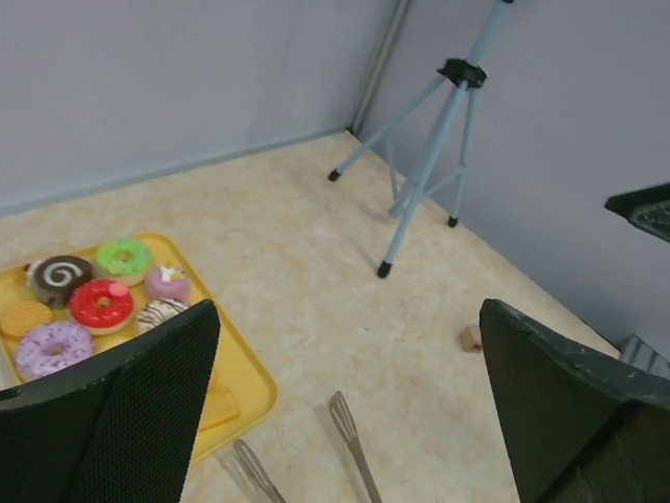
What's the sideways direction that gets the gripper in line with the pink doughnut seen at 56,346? left
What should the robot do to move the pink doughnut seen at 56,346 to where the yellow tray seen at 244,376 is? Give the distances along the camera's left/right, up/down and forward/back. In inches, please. 6.9 right, 2.0 down and 2.9 forward
